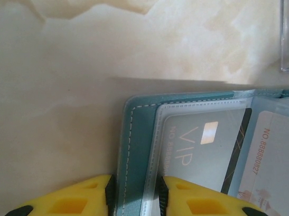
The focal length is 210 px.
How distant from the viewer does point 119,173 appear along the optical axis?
8.3 cm

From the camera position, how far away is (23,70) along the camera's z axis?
0.063m

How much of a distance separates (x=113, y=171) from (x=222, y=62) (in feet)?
0.235

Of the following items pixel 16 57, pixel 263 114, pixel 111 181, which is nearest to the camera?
pixel 16 57

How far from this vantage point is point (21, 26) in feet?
0.194

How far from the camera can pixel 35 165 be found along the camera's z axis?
74mm

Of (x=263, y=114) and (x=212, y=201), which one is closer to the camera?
(x=212, y=201)

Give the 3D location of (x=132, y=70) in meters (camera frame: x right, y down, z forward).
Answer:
(-0.005, -0.014, 0.080)

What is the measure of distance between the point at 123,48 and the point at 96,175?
0.176 ft

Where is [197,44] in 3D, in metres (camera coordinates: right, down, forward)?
(0.023, -0.027, 0.090)

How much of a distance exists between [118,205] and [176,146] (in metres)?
0.035

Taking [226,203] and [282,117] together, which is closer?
[226,203]

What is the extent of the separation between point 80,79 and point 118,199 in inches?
2.04

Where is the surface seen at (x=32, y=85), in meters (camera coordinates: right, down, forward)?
(-0.036, -0.007, 0.065)

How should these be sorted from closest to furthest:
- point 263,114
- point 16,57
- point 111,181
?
1. point 16,57
2. point 111,181
3. point 263,114

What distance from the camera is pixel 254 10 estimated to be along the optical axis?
99 mm

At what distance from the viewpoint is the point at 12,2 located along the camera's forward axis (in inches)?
2.22

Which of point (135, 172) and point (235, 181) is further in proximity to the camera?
point (235, 181)

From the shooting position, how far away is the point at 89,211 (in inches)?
2.35

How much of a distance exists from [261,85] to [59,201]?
0.380 feet

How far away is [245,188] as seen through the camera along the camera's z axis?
119 millimetres

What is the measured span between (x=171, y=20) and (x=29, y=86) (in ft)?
0.187

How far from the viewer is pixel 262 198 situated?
0.109 metres
